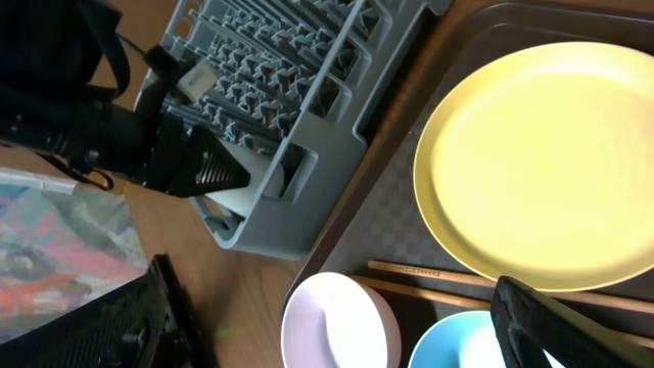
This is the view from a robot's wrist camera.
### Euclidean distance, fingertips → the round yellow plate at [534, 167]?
The distance separating the round yellow plate at [534, 167] from the fingertips is 23.5 cm.

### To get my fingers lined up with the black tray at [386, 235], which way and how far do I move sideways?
In the left-right direction, the black tray at [386, 235] is displaced from the claw by 6.1 cm to the right.

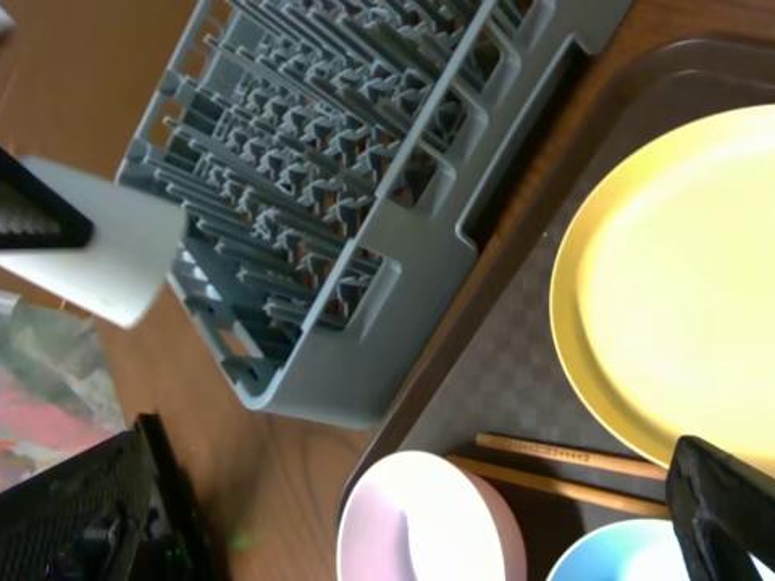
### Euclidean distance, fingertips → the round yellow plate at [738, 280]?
The distance separating the round yellow plate at [738, 280] from the fingertips is 24.1 cm.

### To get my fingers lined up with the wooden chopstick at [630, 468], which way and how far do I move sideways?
In the left-right direction, the wooden chopstick at [630, 468] is displaced from the claw by 11.8 cm to the right.

